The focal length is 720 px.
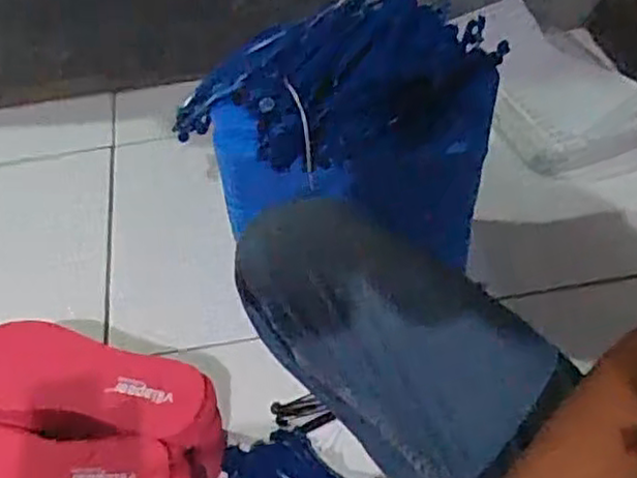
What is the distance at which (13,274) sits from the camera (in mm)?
1170

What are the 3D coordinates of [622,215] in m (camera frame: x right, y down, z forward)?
(0.384, -0.029, 0.934)

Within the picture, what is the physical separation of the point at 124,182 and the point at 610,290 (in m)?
0.673

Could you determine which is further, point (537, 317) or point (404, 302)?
point (537, 317)

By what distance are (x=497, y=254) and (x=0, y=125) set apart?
0.776m

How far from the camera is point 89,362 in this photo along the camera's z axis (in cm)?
63.9

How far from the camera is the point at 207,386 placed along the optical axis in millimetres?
641

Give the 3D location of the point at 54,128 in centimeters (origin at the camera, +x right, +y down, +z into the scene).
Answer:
(-42.0, -17.5, 112.6)

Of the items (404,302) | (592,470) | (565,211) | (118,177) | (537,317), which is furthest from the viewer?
(118,177)

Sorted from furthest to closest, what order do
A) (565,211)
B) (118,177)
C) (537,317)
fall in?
(118,177), (565,211), (537,317)

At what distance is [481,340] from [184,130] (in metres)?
0.388

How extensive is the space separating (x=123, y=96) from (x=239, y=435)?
62.3 centimetres

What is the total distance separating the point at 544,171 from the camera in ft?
3.179

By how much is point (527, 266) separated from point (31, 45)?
0.787m

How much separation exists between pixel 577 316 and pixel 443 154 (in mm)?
306

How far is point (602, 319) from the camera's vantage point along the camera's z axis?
82.8 centimetres

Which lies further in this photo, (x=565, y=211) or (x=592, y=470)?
(x=565, y=211)

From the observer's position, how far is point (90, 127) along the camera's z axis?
1.132m

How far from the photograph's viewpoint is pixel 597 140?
0.995m

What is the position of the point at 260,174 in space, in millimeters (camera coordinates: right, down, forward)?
(-55, -61, 674)

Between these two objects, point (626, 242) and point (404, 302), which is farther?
point (626, 242)

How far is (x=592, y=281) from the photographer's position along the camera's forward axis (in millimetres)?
866

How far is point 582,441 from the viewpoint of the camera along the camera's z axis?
40.0cm
